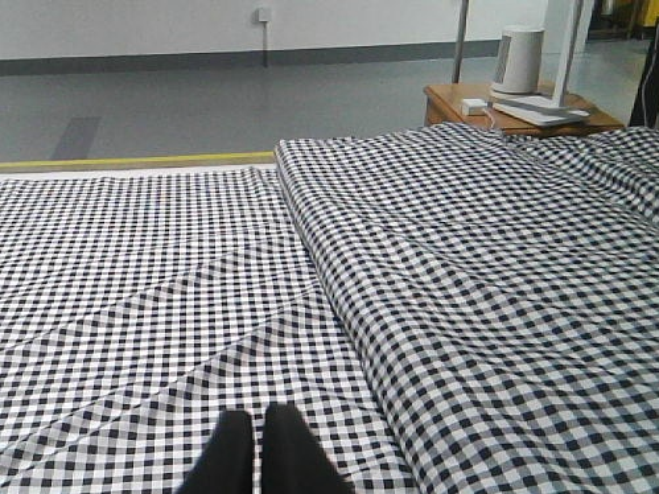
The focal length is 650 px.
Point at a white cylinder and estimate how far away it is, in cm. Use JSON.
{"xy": [518, 62], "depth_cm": 189.8}
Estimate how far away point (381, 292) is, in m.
0.87
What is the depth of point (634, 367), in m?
0.68
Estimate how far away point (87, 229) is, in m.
1.25
